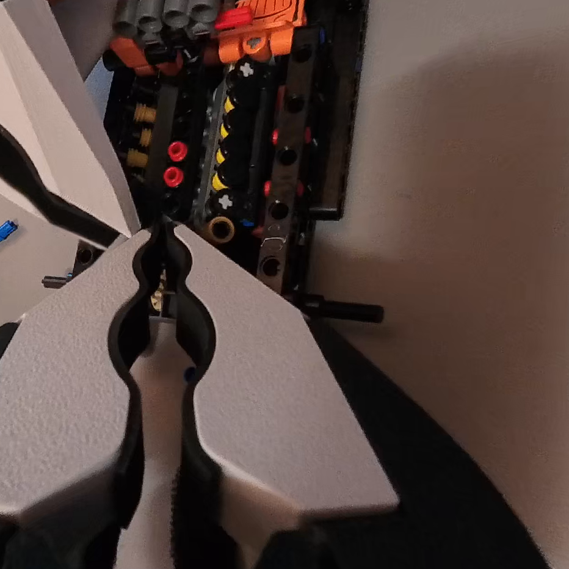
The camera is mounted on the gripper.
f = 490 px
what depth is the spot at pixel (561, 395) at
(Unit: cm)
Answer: 14.0 centimetres
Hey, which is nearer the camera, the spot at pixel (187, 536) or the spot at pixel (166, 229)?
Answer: the spot at pixel (166, 229)
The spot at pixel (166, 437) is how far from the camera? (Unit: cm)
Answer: 15.8 centimetres
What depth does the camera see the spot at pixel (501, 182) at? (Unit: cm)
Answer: 15.5 centimetres
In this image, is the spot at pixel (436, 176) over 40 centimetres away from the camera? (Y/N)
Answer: N
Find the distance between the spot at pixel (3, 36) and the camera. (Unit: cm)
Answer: 9.2 centimetres
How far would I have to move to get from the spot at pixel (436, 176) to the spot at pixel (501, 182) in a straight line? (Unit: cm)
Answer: 1.6 centimetres
